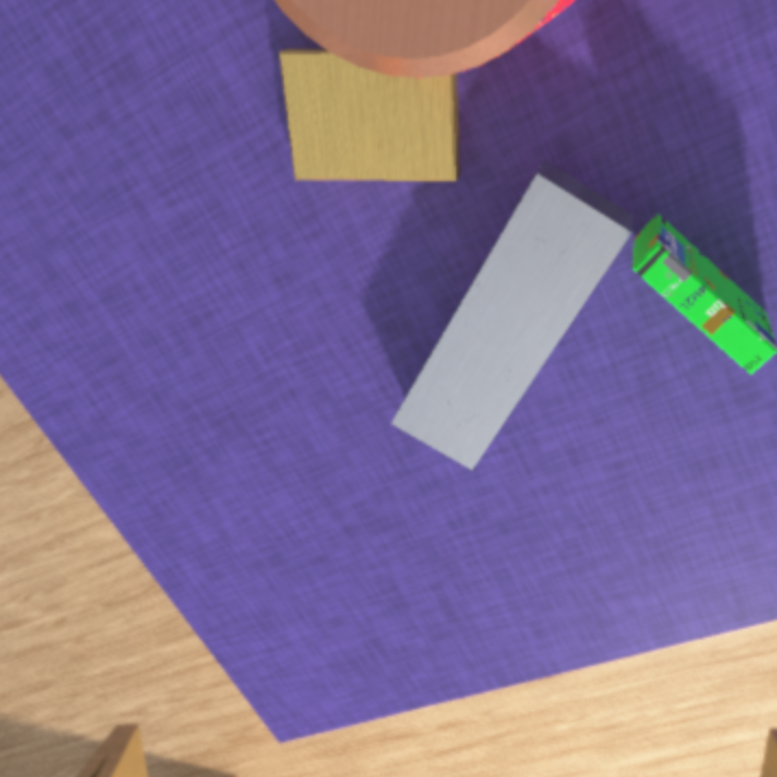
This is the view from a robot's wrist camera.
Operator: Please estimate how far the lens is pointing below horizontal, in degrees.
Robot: 61
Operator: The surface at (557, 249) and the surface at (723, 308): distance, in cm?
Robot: 6
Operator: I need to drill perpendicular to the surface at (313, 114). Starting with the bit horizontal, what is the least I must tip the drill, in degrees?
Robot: 90
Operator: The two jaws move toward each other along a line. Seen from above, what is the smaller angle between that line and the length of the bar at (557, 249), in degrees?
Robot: 62
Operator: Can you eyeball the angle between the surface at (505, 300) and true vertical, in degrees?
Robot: 90
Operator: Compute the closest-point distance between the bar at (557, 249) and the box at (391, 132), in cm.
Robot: 2
